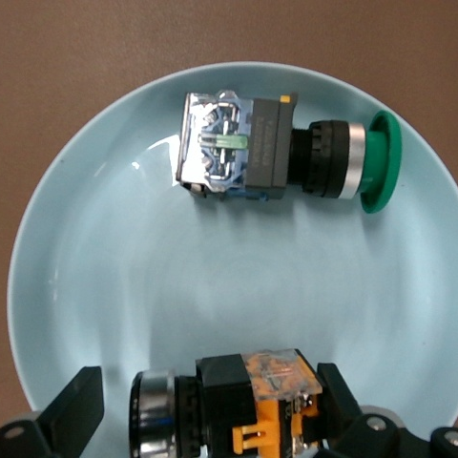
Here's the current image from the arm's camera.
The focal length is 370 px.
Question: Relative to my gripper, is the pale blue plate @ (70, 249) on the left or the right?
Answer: Left.

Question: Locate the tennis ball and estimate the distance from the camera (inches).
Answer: No tennis ball in this image.

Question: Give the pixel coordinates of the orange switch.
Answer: (257, 401)

